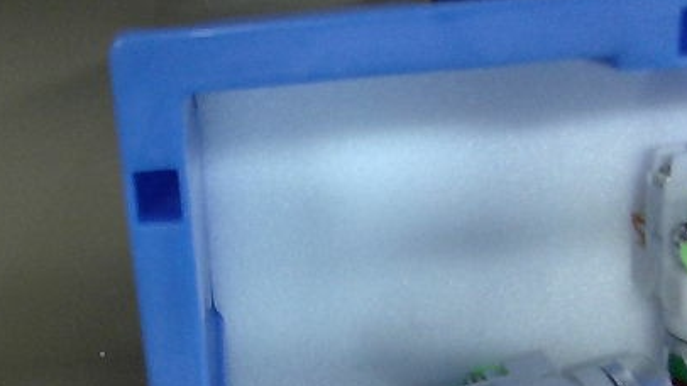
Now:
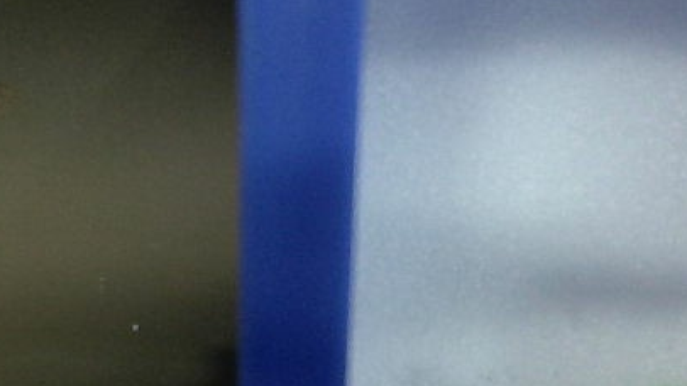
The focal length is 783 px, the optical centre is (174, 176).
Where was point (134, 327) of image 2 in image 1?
[101, 354]
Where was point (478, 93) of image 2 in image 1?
[327, 171]
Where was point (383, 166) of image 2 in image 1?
[266, 227]
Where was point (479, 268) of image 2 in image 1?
[342, 291]
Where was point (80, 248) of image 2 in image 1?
[52, 300]
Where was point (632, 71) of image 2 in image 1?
[431, 147]
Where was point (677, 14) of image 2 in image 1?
[458, 104]
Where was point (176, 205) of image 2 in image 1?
[122, 262]
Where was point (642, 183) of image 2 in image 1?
[447, 222]
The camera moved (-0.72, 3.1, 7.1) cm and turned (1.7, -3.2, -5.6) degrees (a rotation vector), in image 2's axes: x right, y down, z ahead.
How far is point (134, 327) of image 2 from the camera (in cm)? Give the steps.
Same point in image 1: (101, 354)
Lens distortion: small
With the camera's turn undone = (101, 354) rotated by (-1.7, 3.2, 5.6) degrees = (126, 372)
Disparity in y = 372 - 327 = 45 px
Pixels from centre = 372 - 176 = 196 px
Depth = (focal length * move down - pixels from centre * move ahead) / disparity = (783 * 3.1 - 196 * 7.1) / 45 = (2427.3 - 1391.6) / 45 = 1035.7 / 45 = 23.0 cm
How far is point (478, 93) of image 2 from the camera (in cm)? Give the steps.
Same point in image 1: (327, 171)
Lens distortion: small
With the camera's turn undone = (327, 171) rotated by (-1.7, 3.2, 5.6) degrees = (372, 212)
Disparity in y = 212 - 93 = 119 px
Pixels from centre = 212 - 176 = 36 px
Depth = (focal length * move down - pixels from centre * move ahead) / disparity = (783 * 3.1 - 36 * 7.1) / 119 = (2427.3 - 255.6) / 119 = 2171.7 / 119 = 18.2 cm
